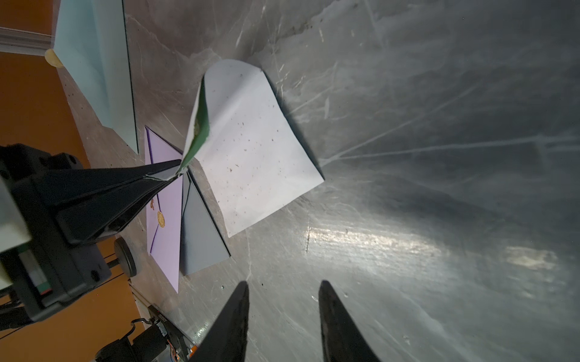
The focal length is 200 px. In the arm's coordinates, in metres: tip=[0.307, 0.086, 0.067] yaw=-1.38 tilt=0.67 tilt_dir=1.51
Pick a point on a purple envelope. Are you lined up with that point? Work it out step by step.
Purple envelope: at (166, 219)
Spot straight below the gripper: (337, 234)
Offset right in the image ≈ -0.254 m
Offset up in the image ≈ -0.070 m, ignoring height (the point only appears above the landing spot because of the viewpoint)
Image right, in the arm's axes = (cos(yaw), sin(yaw)) = (cos(-1.38), sin(-1.38)) = (0.190, -0.982)
Image up, in the arm's axes = (-sin(yaw), cos(yaw)) = (0.982, 0.190)
Move = offset right × image right + offset up × image up = -0.254 × (0.190, -0.982) + (-0.070) × (0.982, 0.190) = (-0.117, 0.236) m
New position = tip + move = (0.307, 0.086) + (-0.117, 0.236) = (0.190, 0.322) m
Length of the move = √((-0.117)² + 0.236²) = 0.263 m
Lined up (within 0.02 m)? 0.263 ≥ 0.02, so no
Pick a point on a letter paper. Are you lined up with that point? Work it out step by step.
Letter paper: at (260, 157)
Spot straight below the gripper: (337, 234)
Offset right in the image ≈ -0.070 m
Offset up in the image ≈ 0.041 m
Image right, in the arm's axes = (cos(yaw), sin(yaw)) = (cos(-1.38), sin(-1.38)) = (0.190, -0.982)
Image up, in the arm's axes = (-sin(yaw), cos(yaw)) = (0.982, 0.190)
Move = offset right × image right + offset up × image up = -0.070 × (0.190, -0.982) + 0.041 × (0.982, 0.190) = (0.027, 0.077) m
New position = tip + move = (0.307, 0.086) + (0.027, 0.077) = (0.334, 0.163) m
Length of the move = √(0.027² + 0.077²) = 0.082 m
Lined up (within 0.02 m)? 0.082 ≥ 0.02, so no
